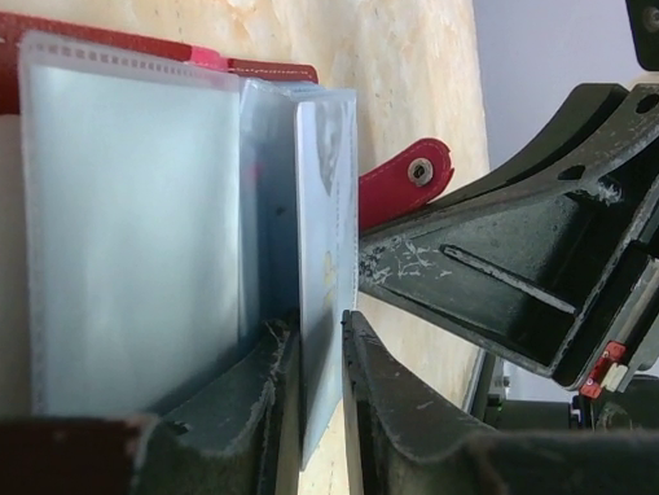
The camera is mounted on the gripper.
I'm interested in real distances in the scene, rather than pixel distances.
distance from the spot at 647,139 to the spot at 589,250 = 3.9 centimetres.
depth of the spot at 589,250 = 18.5 centimetres.
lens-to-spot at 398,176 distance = 17.7 centimetres.
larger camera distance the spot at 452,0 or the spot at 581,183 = The spot at 452,0.
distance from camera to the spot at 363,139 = 23.3 centimetres.
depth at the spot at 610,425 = 36.9 centimetres.
